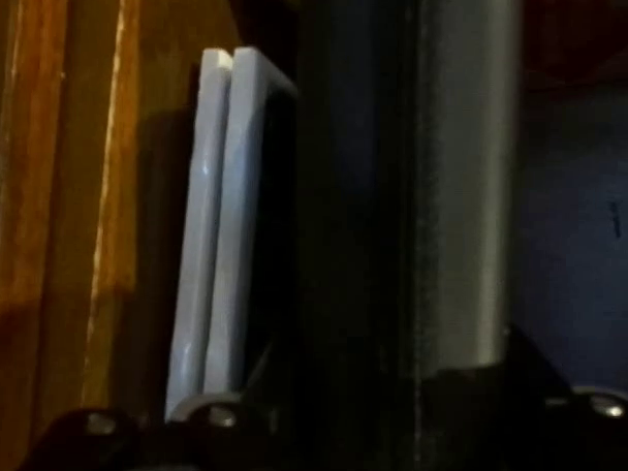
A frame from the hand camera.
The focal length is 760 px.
Pixel 46,106 is at a depth of 159 millimetres.
Measured from the camera, pixel 390,429 is 137 millimetres away.
In this image, the depth of pixel 442,244 is roughly 136 millimetres.
Pixel 213,387 and pixel 390,429 are 58 millimetres apart.
The depth of pixel 452,137 is 135 millimetres.
The camera's distance to pixel 502,470 comes out to 154 millimetres.
The distance of pixel 502,470 from pixel 452,137 is about 69 millimetres.
